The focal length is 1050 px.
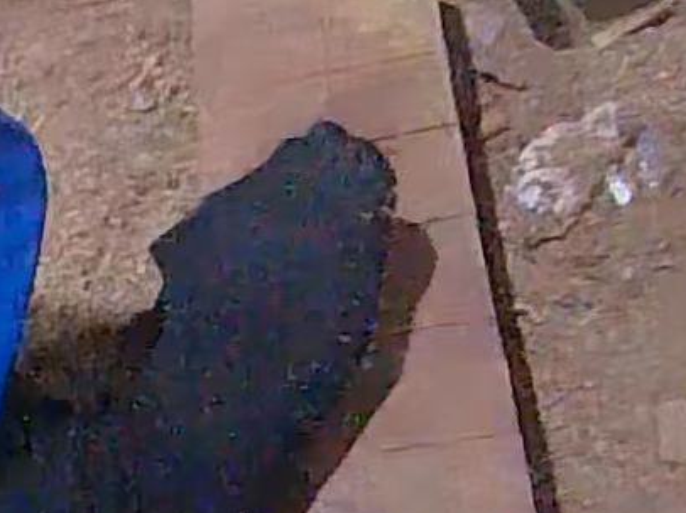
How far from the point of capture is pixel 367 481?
15.62 inches

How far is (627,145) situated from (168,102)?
0.237 m

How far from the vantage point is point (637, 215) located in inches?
20.23

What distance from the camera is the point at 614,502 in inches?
17.74

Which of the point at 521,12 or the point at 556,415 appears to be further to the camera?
the point at 521,12

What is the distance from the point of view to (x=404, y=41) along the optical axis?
1.637 feet

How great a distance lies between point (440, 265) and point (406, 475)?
9.2cm

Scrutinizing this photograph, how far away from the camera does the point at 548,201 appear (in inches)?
20.27

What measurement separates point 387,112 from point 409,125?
0.015 meters

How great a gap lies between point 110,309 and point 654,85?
0.315 metres

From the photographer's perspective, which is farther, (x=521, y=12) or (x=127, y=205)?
(x=521, y=12)

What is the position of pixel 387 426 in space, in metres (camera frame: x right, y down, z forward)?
(0.017, 0.066, 0.406)

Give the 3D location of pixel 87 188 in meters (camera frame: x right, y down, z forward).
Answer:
(-0.128, -0.034, 0.532)

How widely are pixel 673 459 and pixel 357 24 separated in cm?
25.2

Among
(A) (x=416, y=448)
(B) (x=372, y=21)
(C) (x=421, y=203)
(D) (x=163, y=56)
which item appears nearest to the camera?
(A) (x=416, y=448)

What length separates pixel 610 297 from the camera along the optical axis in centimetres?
49.0

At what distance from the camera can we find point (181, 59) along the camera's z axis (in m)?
0.564

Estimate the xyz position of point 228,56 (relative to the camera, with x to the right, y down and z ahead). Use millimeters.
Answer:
(-58, -102, 544)

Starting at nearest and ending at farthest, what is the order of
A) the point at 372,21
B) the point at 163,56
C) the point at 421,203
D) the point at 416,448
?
the point at 416,448 < the point at 421,203 < the point at 372,21 < the point at 163,56

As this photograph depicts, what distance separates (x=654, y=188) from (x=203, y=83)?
0.776 feet

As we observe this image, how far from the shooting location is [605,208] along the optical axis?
1.683ft

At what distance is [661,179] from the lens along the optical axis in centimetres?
53.1

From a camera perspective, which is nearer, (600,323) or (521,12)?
(600,323)
